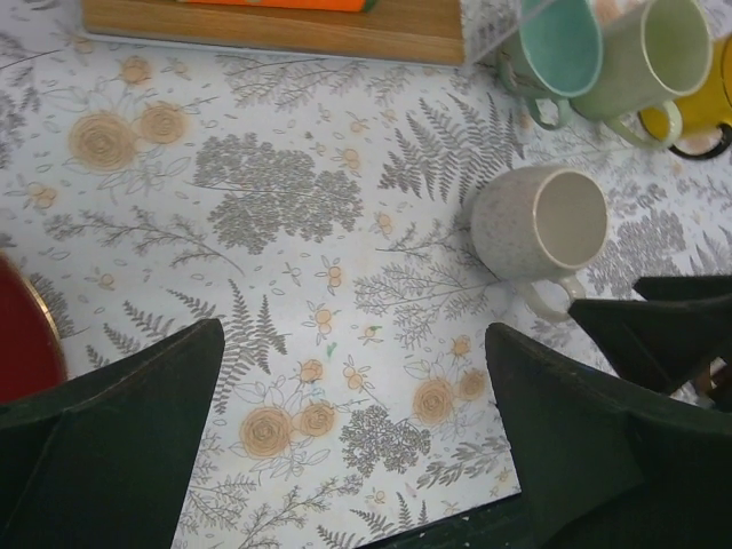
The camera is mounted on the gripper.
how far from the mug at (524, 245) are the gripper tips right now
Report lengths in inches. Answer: 9.0 in
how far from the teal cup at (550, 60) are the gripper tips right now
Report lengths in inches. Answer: 15.1 in
